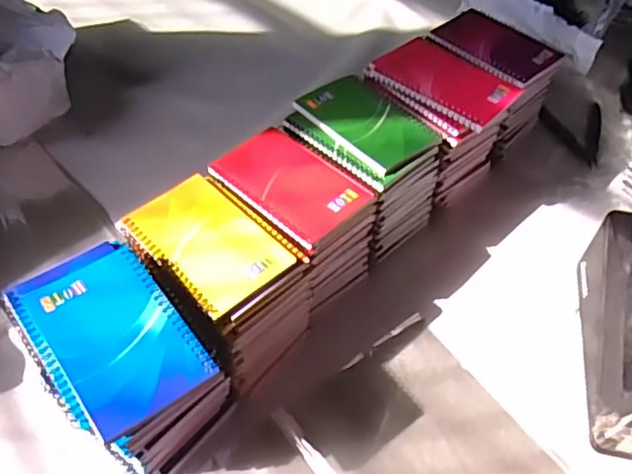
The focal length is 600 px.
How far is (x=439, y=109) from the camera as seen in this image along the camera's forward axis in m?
0.575

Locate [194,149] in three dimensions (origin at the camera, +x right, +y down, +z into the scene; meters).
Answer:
(-0.145, -0.105, 0.722)

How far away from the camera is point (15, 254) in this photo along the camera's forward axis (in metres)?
0.621

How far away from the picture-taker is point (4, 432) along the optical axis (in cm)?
47.9

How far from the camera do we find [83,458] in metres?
0.492

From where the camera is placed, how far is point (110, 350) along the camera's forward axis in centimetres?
40.2

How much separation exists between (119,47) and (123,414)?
1.969ft

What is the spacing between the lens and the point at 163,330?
1.354ft

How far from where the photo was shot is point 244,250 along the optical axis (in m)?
0.485

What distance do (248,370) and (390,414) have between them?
12.8 centimetres

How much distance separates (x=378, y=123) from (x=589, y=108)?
14.22 inches

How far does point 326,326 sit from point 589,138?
42.5 centimetres

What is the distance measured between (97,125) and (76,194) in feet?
0.401

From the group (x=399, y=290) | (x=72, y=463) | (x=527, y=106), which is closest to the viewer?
(x=72, y=463)

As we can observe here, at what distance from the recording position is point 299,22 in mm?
883

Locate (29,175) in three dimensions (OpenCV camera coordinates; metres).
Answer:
(-0.327, -0.070, 0.690)

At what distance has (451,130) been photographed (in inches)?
22.56

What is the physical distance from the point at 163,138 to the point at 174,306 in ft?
1.178

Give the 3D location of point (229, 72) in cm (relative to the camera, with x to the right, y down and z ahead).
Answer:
(-11.4, -21.6, 79.4)

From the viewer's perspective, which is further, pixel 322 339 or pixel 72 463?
pixel 322 339

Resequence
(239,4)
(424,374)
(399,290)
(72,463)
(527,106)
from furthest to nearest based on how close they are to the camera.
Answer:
(239,4)
(527,106)
(399,290)
(424,374)
(72,463)

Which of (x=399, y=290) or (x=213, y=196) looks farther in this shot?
(x=399, y=290)

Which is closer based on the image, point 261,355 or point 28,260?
point 261,355
